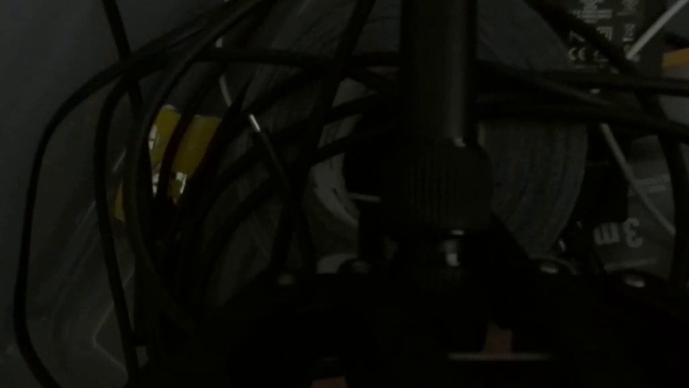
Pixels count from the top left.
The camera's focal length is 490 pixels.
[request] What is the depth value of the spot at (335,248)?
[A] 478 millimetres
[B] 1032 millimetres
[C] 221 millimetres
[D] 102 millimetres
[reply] [C]
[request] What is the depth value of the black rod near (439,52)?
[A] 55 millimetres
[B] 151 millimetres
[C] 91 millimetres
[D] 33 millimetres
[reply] [B]
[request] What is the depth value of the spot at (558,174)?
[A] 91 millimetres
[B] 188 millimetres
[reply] [B]
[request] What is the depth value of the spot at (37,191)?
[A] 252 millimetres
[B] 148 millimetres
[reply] [A]
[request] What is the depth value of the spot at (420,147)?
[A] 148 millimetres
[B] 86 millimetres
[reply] [A]
